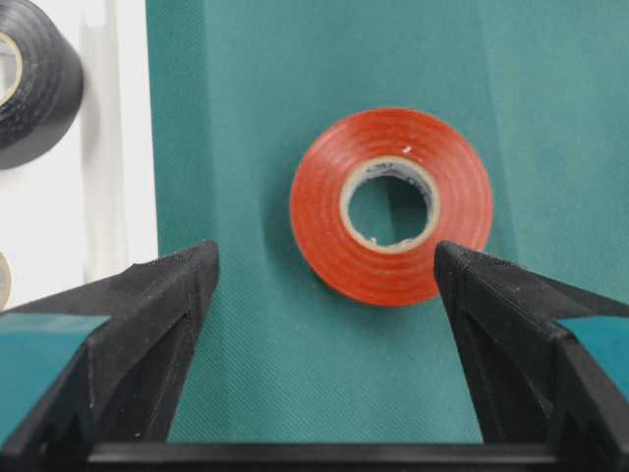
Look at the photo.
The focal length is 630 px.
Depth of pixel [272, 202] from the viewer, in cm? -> ~24.9 centimeters
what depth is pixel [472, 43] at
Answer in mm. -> ~257 millimeters
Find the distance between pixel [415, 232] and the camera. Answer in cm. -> ~24.5 centimeters
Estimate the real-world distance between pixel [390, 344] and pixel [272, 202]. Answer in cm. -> ~7.2 centimeters
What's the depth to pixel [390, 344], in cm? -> ~23.6 centimeters
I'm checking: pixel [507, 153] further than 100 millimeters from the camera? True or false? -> True
